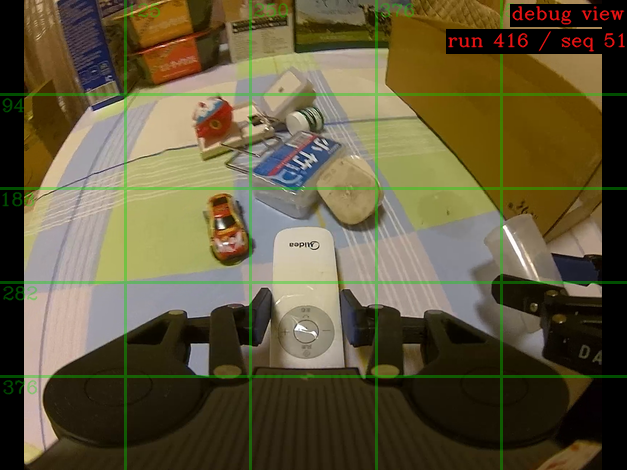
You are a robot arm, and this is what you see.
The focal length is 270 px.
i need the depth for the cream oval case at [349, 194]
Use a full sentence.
The camera sees the cream oval case at [349, 194] at a depth of 204 millimetres.
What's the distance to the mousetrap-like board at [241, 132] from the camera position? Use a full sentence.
The camera is separated from the mousetrap-like board at [241, 132] by 302 millimetres.
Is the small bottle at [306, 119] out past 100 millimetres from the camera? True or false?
True
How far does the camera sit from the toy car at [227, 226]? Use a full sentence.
The depth at the toy car at [227, 226] is 199 millimetres.
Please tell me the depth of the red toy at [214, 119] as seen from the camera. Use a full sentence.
The distance between the lens and the red toy at [214, 119] is 269 millimetres.
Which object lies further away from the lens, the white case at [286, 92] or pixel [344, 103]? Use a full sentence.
From the camera's viewpoint, the farther of the white case at [286, 92] and pixel [344, 103] is pixel [344, 103].
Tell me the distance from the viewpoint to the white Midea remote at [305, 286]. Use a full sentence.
In camera coordinates, the white Midea remote at [305, 286] has a depth of 157 millimetres.
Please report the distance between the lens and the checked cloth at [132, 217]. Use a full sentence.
The camera is separated from the checked cloth at [132, 217] by 231 millimetres.
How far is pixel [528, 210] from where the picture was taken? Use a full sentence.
From the viewpoint of this photo, pixel [528, 210] is 183 millimetres away.
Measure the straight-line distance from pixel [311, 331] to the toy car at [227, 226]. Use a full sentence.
Measured in 3D, the distance from pixel [311, 331] to the toy car at [227, 226] is 103 millimetres.
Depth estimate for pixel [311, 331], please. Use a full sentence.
From the viewpoint of this photo, pixel [311, 331] is 141 millimetres away.
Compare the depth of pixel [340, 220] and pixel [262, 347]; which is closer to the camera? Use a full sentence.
Of pixel [340, 220] and pixel [262, 347], nearest the camera position is pixel [262, 347].
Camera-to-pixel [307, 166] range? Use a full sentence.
The estimated depth of pixel [307, 166] from the camera is 220 millimetres.
